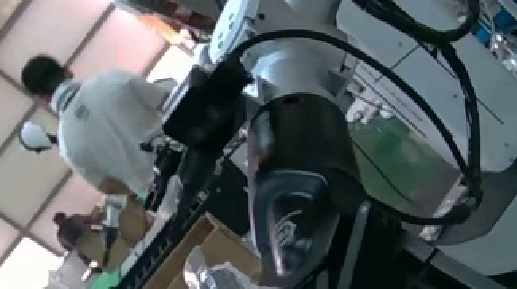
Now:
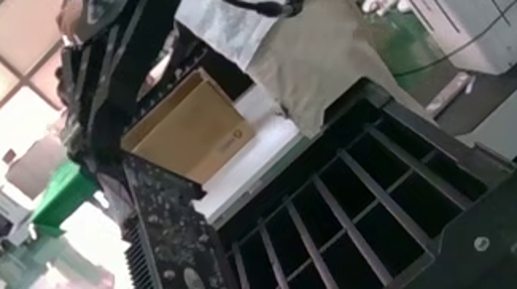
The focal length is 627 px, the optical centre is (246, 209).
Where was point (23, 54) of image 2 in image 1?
[20, 207]
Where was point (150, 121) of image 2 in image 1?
[164, 273]
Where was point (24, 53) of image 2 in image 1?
[22, 205]
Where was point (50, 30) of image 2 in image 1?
[45, 181]
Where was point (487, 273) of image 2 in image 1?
out of view
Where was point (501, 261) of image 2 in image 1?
out of view
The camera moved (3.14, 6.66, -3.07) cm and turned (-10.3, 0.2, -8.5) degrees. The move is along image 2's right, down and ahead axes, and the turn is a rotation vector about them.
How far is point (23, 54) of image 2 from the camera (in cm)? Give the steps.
In image 1: (20, 207)
Lens distortion: small
Without the rotation = (20, 207) rotated by (10.3, -0.2, 8.5) degrees = (24, 59)
Disparity in y = 59 - 54 = 5 px, too small to triangulate
Depth ~ 631.8 cm
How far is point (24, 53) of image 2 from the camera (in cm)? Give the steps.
In image 1: (22, 205)
Lens distortion: small
Without the rotation = (22, 205) rotated by (10.3, -0.2, 8.5) degrees = (26, 57)
Disparity in y = 57 - 53 = 4 px, too small to triangulate
Depth ~ 631.6 cm
